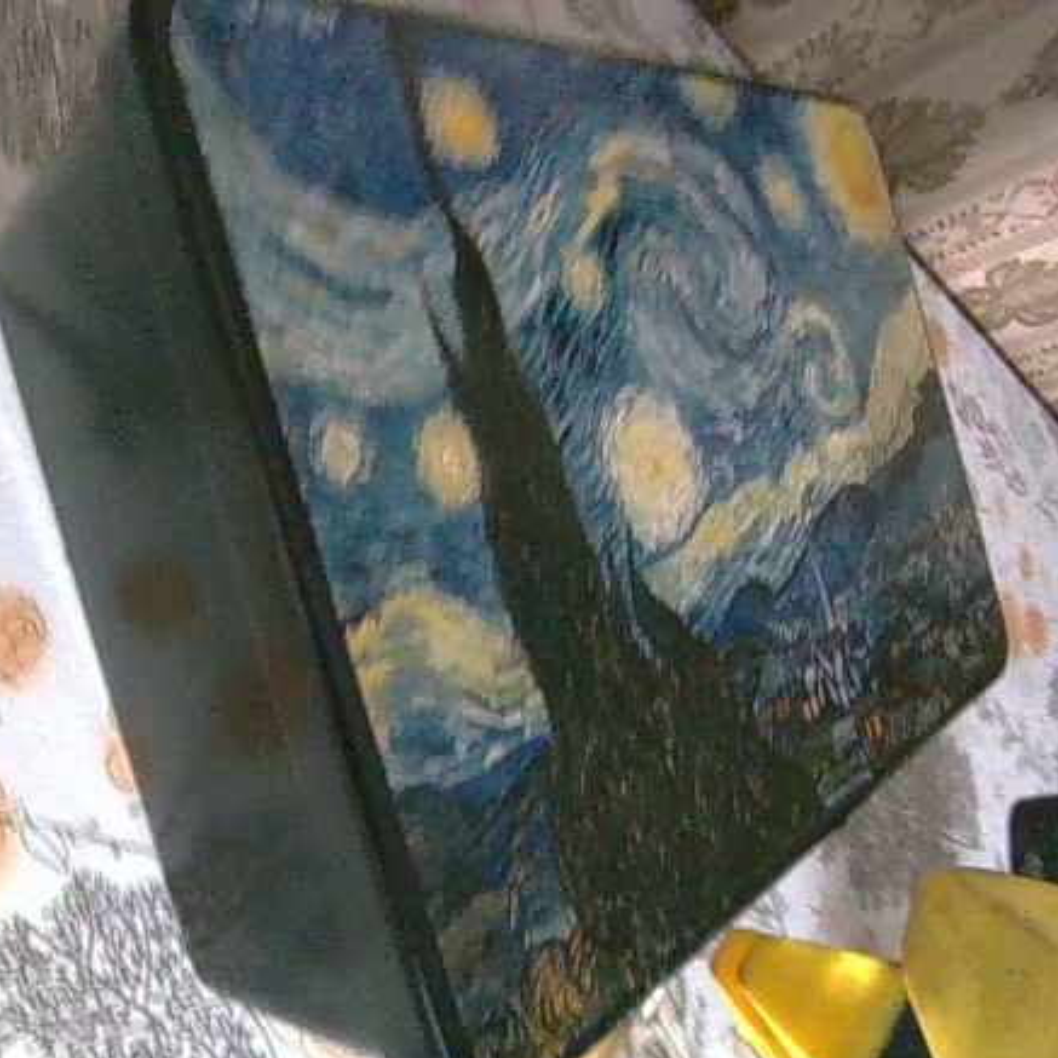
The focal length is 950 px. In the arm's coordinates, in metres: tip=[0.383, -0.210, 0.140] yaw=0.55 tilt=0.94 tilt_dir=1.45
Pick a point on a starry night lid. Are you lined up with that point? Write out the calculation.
Starry night lid: at (584, 313)
Where the gripper would land if it went straight down: (32, 872)
Gap right in the picture ≈ 0.065 m
Gap up in the picture ≈ 0.103 m
Picture right, in the arm's axes = (cos(yaw), sin(yaw)) = (cos(0.55), sin(0.55)) = (0.853, 0.523)
Picture up, in the arm's axes = (-sin(yaw), cos(yaw)) = (-0.523, 0.853)
Move = gap right × picture right + gap up × picture up = 0.065 × (0.853, 0.523) + 0.103 × (-0.523, 0.853) = (0.002, 0.122) m
Target = tip + move = (0.383, -0.210) + (0.002, 0.122) = (0.385, -0.088) m
Distance to move = √(0.002² + 0.122²) = 0.122 m
Lined up (within 0.02 m)? 0.122 ≥ 0.02, so no
